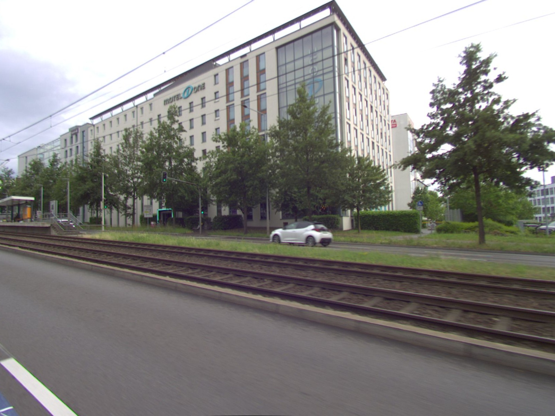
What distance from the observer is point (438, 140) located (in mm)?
22703

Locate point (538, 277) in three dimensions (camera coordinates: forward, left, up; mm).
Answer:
(9068, -6436, -1661)

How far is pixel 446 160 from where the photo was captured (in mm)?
20643

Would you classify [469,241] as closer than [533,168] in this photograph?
No

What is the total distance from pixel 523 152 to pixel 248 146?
778 inches

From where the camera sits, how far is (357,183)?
34244 millimetres

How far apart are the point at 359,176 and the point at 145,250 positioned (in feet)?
74.4

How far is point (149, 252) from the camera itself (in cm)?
1502

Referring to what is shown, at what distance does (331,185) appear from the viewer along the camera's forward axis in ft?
95.1

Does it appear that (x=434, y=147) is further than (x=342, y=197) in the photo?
No

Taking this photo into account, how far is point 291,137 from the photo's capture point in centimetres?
2827

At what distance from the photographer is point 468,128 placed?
19477 millimetres

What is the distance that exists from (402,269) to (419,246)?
44.6 feet

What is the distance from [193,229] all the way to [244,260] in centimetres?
3691

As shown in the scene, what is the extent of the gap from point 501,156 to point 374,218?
20.6m

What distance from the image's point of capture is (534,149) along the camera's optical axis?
63.9ft

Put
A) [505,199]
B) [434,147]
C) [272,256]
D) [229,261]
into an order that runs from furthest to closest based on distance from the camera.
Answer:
[505,199]
[434,147]
[272,256]
[229,261]

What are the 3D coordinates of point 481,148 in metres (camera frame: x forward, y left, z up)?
(18.26, -10.27, 2.91)

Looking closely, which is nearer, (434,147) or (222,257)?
(222,257)

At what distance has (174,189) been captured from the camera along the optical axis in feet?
135

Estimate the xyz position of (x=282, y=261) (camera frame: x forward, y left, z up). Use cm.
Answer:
(1255, -15, -187)

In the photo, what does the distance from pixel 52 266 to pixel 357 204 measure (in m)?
28.3

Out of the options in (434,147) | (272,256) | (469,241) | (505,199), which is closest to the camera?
(272,256)
